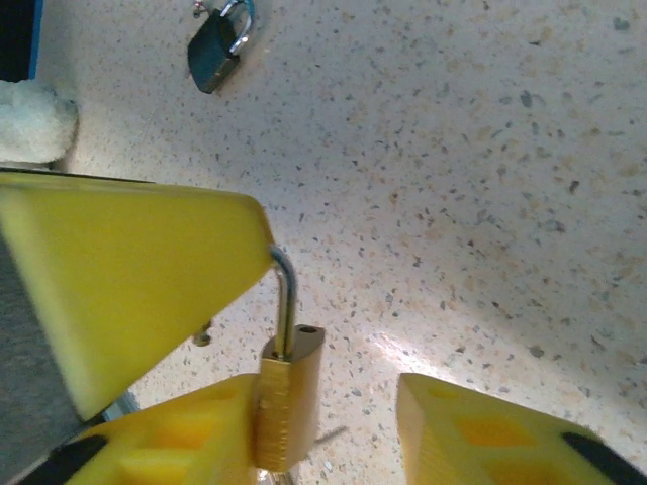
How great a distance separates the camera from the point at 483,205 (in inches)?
4.92

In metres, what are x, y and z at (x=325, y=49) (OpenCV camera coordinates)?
(0.000, -0.084, 0.166)

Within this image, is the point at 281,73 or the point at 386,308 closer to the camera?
the point at 386,308

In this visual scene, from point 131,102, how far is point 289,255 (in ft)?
0.645

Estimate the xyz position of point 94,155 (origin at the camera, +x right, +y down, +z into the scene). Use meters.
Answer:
(-0.196, -0.078, 0.334)

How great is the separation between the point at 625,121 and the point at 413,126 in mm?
61

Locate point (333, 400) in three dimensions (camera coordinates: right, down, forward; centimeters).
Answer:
(0.3, 6.5, 16.6)

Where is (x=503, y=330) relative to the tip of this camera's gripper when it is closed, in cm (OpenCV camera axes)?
(5.4, -0.9, 2.8)

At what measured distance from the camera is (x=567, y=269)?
11.0 cm

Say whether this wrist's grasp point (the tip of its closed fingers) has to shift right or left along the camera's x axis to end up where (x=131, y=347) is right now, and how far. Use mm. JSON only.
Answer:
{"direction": "left", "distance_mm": 30}

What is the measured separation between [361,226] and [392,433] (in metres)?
0.079

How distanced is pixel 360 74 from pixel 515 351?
0.114 meters

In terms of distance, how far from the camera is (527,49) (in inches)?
4.56

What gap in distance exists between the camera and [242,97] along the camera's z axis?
20.3 cm

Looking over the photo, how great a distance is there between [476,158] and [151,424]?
114 mm

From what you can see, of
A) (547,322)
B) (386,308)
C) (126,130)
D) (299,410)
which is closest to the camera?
(299,410)

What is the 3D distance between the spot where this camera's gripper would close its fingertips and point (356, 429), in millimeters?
76

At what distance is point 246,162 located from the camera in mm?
201

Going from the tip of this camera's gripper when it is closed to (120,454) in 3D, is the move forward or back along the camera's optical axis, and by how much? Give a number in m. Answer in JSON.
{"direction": "back", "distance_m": 0.033}

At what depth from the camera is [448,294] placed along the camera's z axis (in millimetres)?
133

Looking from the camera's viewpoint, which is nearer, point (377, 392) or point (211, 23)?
point (377, 392)

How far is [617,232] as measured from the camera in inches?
4.03

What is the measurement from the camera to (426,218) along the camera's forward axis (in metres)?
0.138

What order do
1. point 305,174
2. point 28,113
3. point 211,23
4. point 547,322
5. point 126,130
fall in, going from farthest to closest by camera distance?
point 28,113 → point 126,130 → point 211,23 → point 305,174 → point 547,322

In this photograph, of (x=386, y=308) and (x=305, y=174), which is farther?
(x=305, y=174)

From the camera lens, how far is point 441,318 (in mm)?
134

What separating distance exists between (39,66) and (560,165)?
530 mm
